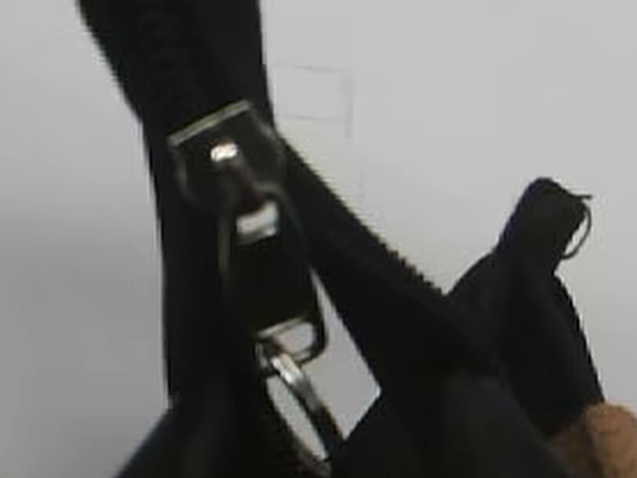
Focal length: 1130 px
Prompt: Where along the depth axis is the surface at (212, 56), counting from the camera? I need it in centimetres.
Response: 9.5 centimetres, roughly.

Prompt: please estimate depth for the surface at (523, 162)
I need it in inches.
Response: 16.1 inches or so.

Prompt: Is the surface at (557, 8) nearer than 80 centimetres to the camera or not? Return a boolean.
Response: true

